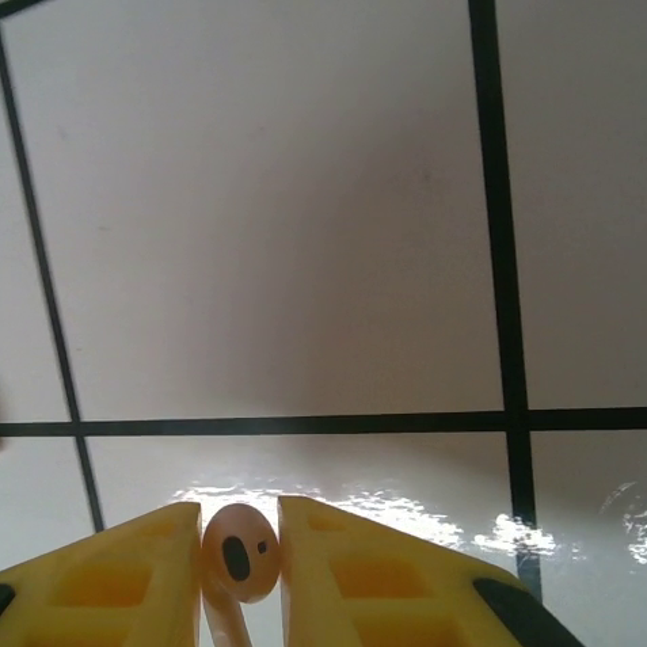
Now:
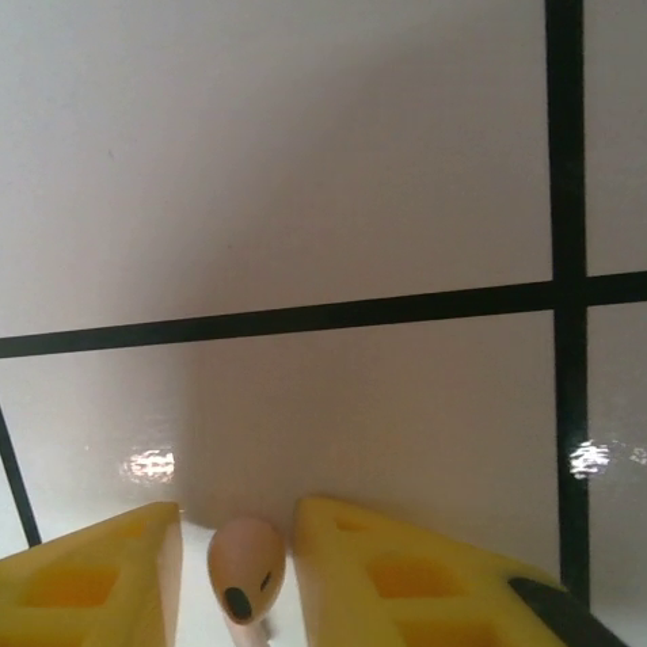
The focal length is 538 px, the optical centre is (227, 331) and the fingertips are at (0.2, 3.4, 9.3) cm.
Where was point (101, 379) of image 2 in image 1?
[174, 457]
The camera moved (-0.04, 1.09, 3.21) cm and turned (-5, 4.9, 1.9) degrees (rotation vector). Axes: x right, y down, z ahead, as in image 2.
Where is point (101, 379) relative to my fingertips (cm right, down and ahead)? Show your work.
Same point in image 1: (174, 457)
Lens distortion: small
Corrected for the turn = (174, 457) rotated by (5, -4.9, -1.9) degrees = (132, 412)
Parallax in y = 412 − 379 = 33 px
Pixels from centre = 412 − 331 = 81 px
Depth = (focal length × move down − pixels from centre × move ahead) / parallax = (538 × 1.09 − 81 × 3.21) / 33 = (586.42 − 260.01) / 33 = 326.41 / 33 = 9.9 cm
Right of the camera = (x − centre x) × depth / focal length = (101 − 227) × 9.9 / 538 = -2.3 cm
Down from the camera = (y − centre y) × depth / focal length = (379 − 331) × 9.9 / 538 = 0.9 cm
From the fingertips = (right, down, depth) − fingertips = (-2.3, 0.9, 9.9) − (0.2, 3.4, 9.3) = (-2.5, -2.5, 0.6) cm
Would the fingertips close on that exact spot? no
